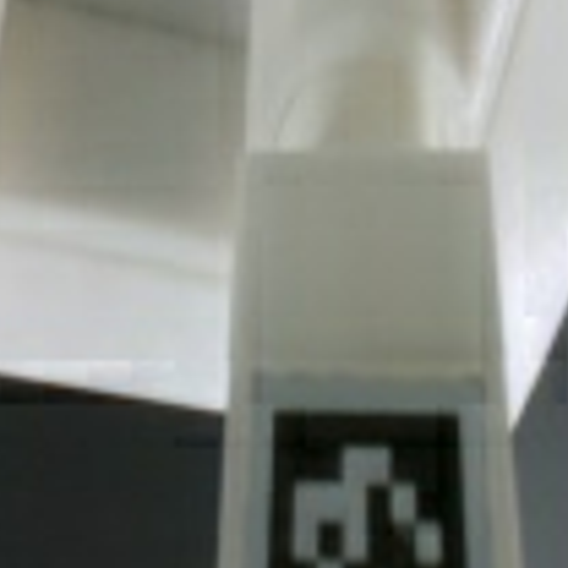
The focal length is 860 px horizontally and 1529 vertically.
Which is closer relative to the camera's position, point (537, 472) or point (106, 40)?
point (106, 40)

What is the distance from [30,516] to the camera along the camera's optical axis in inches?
8.69

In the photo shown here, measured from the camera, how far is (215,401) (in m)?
0.148

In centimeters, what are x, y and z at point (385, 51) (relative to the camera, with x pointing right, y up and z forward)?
(1.3, 1.7, 11.3)

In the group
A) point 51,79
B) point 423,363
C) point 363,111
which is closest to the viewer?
point 423,363

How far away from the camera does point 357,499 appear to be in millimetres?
75

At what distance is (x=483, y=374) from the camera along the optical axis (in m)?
0.078

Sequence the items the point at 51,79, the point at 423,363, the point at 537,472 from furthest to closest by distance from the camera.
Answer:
the point at 537,472
the point at 51,79
the point at 423,363

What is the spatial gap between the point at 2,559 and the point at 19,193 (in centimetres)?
11.8

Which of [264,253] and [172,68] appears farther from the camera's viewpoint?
[172,68]

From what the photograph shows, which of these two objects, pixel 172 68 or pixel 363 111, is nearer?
pixel 363 111

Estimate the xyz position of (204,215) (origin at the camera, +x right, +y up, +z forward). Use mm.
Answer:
(-12, 6, 134)

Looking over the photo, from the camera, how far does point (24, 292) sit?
13.7 cm

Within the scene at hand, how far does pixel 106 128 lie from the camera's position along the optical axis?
13.6cm

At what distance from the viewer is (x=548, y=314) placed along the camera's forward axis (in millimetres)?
137

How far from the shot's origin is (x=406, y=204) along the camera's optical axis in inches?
3.33

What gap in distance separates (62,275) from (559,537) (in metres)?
0.143

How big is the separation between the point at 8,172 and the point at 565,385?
0.407 feet

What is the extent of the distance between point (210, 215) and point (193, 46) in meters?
0.020

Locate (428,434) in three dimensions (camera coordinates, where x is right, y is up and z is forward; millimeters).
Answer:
(13, -8, 77)

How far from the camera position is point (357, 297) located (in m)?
0.081

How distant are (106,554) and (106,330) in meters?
0.097
